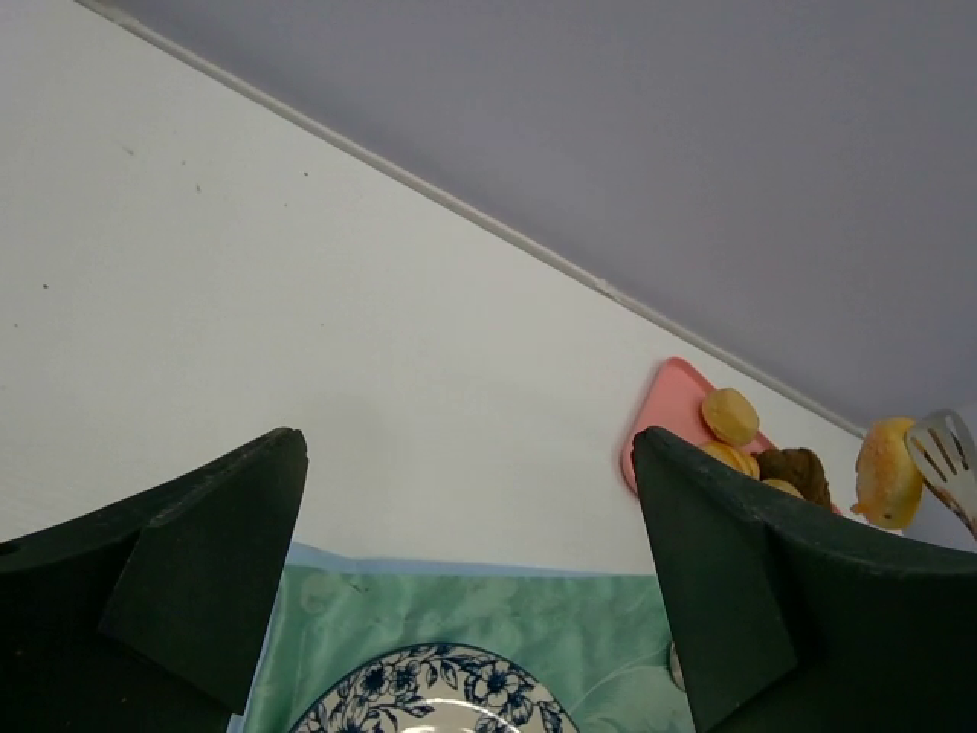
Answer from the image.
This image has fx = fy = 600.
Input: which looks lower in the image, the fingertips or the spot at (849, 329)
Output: the fingertips
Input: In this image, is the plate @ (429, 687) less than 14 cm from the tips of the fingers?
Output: no
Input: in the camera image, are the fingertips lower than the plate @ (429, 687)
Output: no
